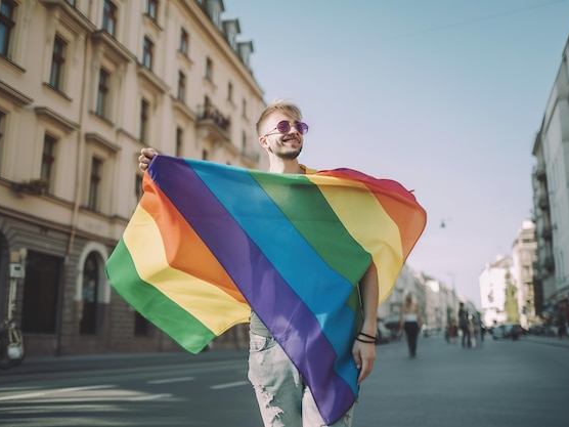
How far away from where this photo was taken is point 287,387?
2152mm

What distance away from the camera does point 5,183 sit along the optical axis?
17744 millimetres

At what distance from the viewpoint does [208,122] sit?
31639 millimetres

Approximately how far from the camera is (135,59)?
84.2 feet

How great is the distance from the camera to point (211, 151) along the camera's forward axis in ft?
111

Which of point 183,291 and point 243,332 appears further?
point 243,332

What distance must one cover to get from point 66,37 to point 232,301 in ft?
69.3

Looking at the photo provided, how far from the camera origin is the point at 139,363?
16.3 metres

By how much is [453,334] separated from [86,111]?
97.4 ft

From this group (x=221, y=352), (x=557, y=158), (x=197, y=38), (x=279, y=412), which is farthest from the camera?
(x=557, y=158)

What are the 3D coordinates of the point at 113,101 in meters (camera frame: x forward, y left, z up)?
(24.18, 7.02, 4.57)

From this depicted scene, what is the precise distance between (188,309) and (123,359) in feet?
52.5

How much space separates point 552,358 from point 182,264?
15.9 m

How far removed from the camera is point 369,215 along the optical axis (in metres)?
2.44

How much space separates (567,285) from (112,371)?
47.7 metres

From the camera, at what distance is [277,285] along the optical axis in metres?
2.31

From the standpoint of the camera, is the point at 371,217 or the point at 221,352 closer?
the point at 371,217

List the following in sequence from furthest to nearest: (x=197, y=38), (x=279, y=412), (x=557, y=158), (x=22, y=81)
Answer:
(x=557, y=158) → (x=197, y=38) → (x=22, y=81) → (x=279, y=412)

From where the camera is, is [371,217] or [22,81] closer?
[371,217]

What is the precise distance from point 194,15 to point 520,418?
2983cm

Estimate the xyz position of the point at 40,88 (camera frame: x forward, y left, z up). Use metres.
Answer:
(19.77, 8.16, 4.17)

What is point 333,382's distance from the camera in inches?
82.0

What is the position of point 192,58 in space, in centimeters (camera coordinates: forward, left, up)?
(3185, 495, 835)
